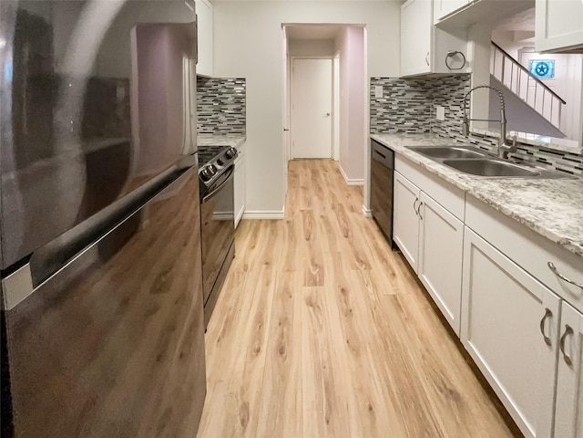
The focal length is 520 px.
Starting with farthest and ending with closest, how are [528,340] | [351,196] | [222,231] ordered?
[351,196] → [222,231] → [528,340]

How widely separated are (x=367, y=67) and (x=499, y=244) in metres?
3.49

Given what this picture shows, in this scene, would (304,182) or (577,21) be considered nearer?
(577,21)

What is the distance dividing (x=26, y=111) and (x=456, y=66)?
388cm

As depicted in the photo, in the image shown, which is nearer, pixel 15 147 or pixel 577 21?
pixel 15 147

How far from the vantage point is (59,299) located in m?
0.69

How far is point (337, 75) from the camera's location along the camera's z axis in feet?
31.3

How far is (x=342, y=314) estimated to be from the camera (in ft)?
9.89

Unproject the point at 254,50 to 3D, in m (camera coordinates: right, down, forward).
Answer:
(-0.35, -1.61, 5.02)

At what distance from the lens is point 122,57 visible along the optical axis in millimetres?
908

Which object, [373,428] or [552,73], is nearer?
[373,428]

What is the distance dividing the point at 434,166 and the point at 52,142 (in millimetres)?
2400

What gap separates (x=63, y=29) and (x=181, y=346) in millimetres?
1031

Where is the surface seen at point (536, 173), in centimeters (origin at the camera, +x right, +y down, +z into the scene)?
(120, -22, 256)

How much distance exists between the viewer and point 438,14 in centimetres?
374

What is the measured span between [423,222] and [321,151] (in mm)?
7475

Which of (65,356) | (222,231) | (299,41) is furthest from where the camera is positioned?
(299,41)

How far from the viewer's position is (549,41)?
2053mm

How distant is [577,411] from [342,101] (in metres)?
7.51

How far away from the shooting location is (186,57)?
154cm

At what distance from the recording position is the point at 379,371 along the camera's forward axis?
237cm

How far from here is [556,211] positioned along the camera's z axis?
1703 mm

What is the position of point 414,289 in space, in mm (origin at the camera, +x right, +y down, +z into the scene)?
(796, 455, 3379)
